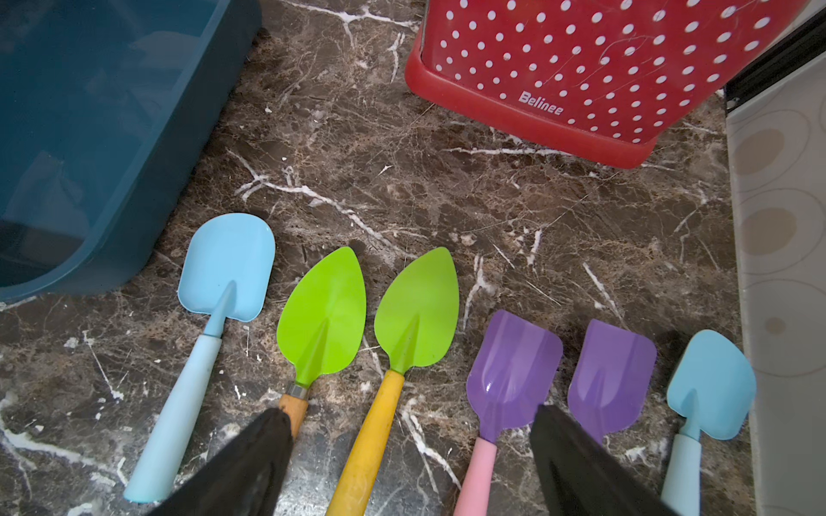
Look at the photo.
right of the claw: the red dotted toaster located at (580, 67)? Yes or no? Yes.
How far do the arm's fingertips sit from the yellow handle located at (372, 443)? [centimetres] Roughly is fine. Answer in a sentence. Measured from the fingertips, the yellow handle located at (372, 443) is 15 cm away.
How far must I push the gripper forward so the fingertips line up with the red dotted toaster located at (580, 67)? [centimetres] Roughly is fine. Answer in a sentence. The along-axis distance from the fingertips to the red dotted toaster located at (580, 67) works out to 22 cm.
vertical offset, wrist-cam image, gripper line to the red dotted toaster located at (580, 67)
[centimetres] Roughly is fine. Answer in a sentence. The up/down offset of the red dotted toaster located at (580, 67) from the tool axis, in the end effector's frame, is 11 cm up.
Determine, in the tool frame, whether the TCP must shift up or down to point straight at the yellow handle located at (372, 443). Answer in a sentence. In the tool frame, pointing straight at the yellow handle located at (372, 443) requires the gripper to move down.
